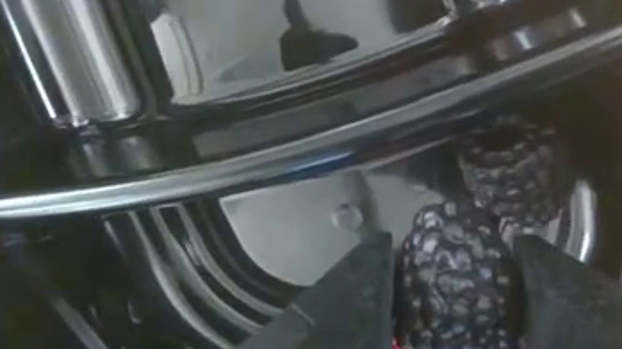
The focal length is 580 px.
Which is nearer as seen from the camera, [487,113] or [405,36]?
[487,113]

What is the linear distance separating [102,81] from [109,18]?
16mm

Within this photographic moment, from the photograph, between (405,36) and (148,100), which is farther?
(148,100)

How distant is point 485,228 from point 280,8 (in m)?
0.071

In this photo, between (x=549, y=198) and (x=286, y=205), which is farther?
(x=286, y=205)

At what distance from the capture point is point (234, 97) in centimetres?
14.5

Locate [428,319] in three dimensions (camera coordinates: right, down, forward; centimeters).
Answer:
(2.0, 2.5, 9.6)

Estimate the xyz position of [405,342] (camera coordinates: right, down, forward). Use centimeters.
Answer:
(1.7, 2.9, 9.8)

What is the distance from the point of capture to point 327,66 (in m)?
0.136

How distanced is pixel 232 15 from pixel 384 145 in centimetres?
5.7

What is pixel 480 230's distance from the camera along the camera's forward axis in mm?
99

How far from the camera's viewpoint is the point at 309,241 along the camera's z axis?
0.491ft

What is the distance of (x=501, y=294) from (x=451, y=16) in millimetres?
63

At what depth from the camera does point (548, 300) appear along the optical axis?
3.15 inches

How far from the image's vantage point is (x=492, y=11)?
120mm

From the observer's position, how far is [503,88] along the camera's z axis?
0.308 feet

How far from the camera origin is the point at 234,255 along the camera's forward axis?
159 millimetres

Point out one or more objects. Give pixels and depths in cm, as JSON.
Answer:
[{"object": "blackberry", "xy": [457, 280], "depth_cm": 9.6}]
